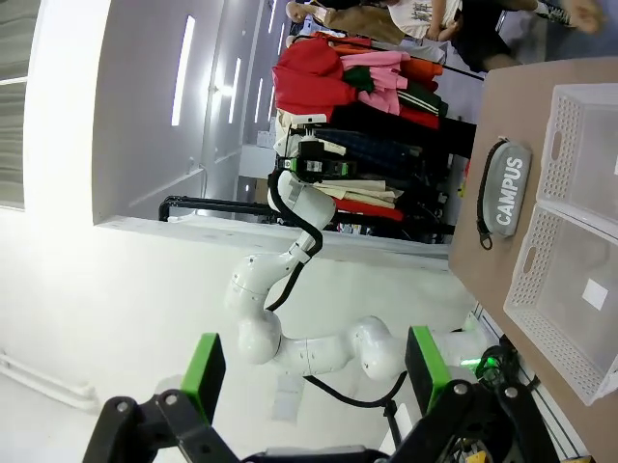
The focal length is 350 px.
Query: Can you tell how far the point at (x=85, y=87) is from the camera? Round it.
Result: 1.6 m
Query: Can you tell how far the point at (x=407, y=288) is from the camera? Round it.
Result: 2.0 m
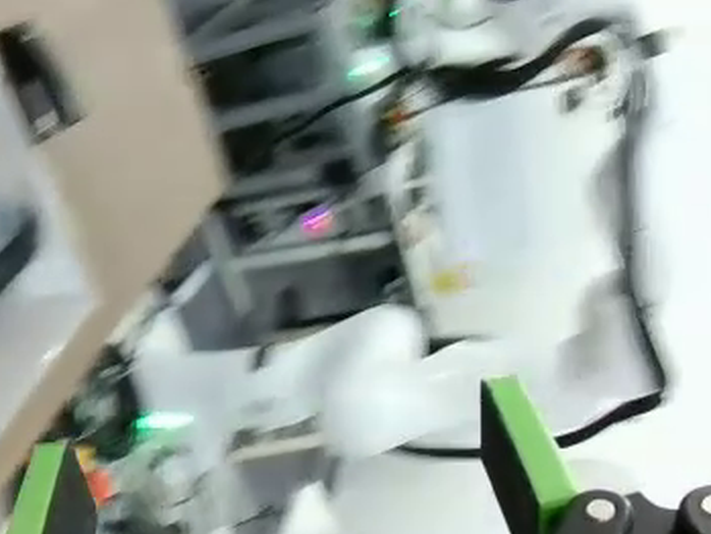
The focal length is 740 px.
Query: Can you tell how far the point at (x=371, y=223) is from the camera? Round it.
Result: 3.0 m
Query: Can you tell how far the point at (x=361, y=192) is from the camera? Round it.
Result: 2.9 m
